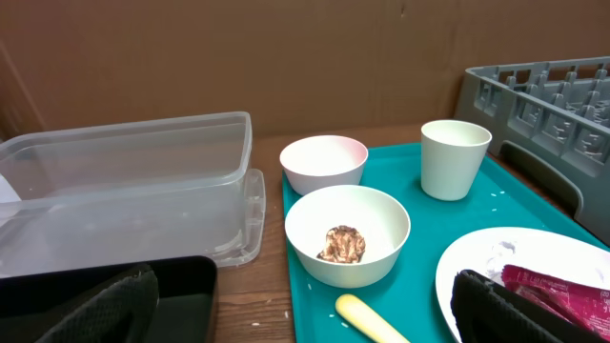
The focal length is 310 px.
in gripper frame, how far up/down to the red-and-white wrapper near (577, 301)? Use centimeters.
10.0 cm down
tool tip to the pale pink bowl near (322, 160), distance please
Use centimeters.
38.0 cm
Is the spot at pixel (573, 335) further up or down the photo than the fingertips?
down
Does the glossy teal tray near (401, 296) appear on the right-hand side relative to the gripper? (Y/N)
Y
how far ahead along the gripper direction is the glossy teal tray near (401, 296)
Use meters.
0.128 m
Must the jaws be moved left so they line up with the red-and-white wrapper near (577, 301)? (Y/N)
N
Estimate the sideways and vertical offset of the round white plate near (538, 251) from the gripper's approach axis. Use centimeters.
22.2 cm to the right, then 12.4 cm down
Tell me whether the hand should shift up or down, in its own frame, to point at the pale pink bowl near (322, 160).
down
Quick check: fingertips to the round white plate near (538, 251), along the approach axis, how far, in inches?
6.3 in
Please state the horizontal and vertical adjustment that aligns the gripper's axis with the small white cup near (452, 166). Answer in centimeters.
16.8 cm to the right, then 7.7 cm down
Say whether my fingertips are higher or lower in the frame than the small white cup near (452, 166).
lower
